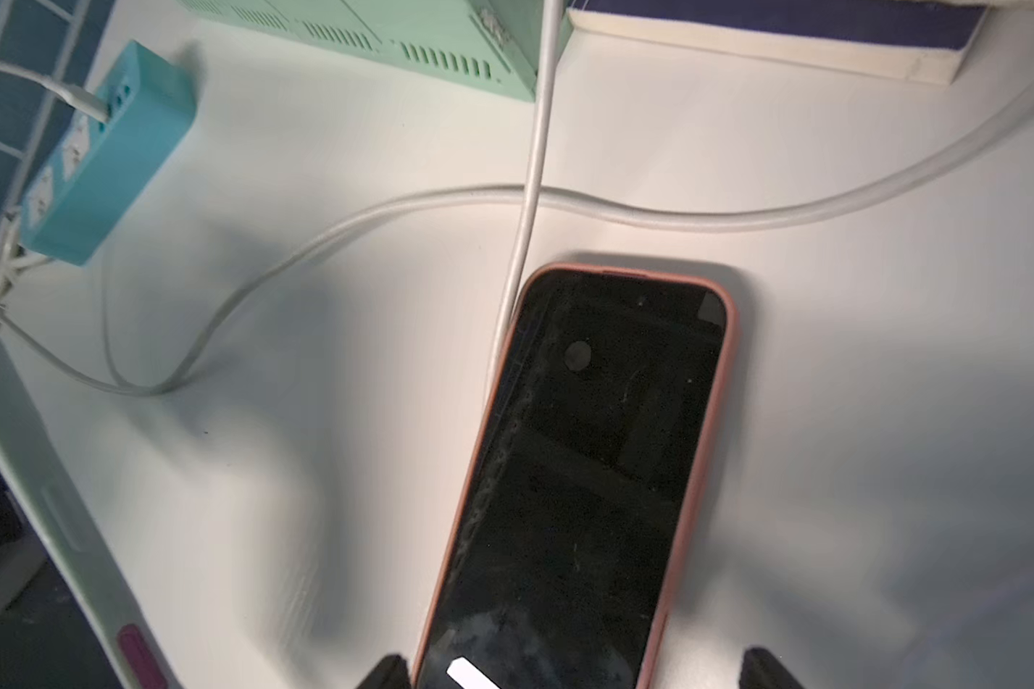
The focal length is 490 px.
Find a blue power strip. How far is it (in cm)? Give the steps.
Pixel: (109, 156)
Edges: (33, 250), (174, 66)
Apparent span = √((174 - 33)² + (250 - 66)²) = 232 px
Real span ≈ 15.4 cm
Depth = focal length × real span / apparent span = 490 × 15.4 / 232 = 32.5 cm
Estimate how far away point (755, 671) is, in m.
0.080
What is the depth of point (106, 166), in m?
0.317
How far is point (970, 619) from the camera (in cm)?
11.2
